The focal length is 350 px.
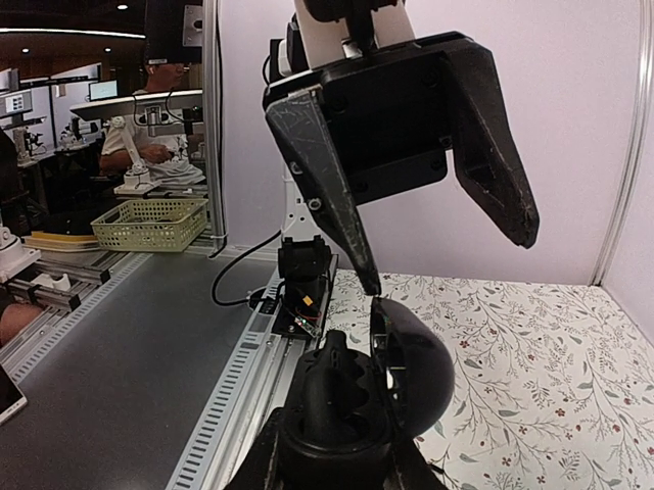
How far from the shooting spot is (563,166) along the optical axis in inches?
26.41

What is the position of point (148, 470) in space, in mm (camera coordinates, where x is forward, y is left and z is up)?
(316, 214, -270)

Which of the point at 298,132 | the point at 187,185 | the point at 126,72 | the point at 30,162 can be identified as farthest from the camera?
the point at 126,72

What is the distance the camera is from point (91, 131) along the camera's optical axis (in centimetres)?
325.5

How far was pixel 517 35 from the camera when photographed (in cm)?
56.8

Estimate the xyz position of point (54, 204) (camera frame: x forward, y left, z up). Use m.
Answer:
(2.824, 2.833, 0.402)

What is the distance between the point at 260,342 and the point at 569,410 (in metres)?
0.507

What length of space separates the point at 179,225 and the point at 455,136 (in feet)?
2.619

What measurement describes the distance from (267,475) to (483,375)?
51.5cm

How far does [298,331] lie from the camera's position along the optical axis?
0.568 meters

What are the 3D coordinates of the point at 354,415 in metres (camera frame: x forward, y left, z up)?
(0.068, -0.005, -0.037)

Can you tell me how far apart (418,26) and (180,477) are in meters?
0.843

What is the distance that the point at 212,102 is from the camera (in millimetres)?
697

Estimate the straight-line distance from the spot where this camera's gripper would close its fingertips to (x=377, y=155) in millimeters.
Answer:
116

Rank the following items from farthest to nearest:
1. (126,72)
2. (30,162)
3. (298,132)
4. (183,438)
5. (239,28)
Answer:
(126,72) → (30,162) → (239,28) → (183,438) → (298,132)

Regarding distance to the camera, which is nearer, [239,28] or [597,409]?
[597,409]

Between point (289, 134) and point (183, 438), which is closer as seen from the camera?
point (289, 134)

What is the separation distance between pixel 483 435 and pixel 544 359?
214 millimetres

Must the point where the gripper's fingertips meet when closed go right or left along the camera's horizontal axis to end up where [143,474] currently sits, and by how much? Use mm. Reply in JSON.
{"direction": "left", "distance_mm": 220}

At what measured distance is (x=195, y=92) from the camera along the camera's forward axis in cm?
77.8

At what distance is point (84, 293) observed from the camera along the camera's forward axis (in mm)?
636

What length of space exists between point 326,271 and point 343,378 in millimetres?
508

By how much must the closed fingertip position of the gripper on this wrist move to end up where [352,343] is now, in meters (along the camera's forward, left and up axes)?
(0.465, -0.038, -0.113)

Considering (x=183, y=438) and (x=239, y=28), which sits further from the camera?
(x=239, y=28)

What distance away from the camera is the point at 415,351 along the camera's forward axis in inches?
3.24

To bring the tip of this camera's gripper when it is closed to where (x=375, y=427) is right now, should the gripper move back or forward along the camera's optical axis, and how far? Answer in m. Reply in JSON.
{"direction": "back", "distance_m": 0.029}

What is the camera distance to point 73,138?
113.94 inches
